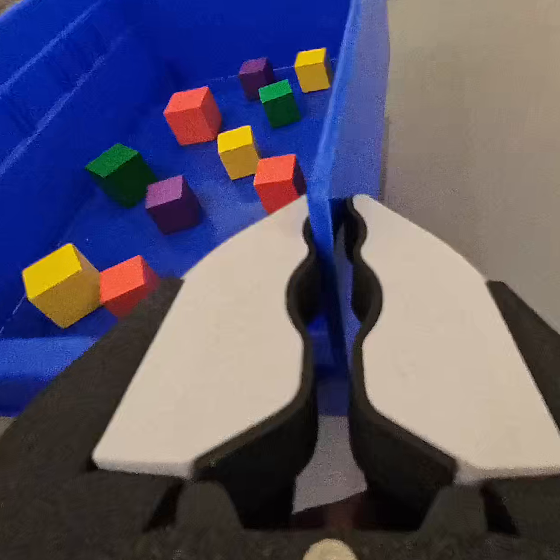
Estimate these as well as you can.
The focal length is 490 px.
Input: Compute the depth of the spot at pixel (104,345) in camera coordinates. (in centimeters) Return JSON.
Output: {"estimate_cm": 8.5}
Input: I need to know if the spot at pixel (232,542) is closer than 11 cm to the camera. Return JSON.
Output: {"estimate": true}
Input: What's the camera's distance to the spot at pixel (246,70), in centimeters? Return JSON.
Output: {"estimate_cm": 32.7}
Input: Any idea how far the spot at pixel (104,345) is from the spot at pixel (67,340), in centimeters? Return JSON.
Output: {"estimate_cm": 8.4}
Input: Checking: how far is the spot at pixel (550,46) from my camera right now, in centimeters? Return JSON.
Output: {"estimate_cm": 36.2}
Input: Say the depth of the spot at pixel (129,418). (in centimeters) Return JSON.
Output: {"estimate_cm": 7.4}
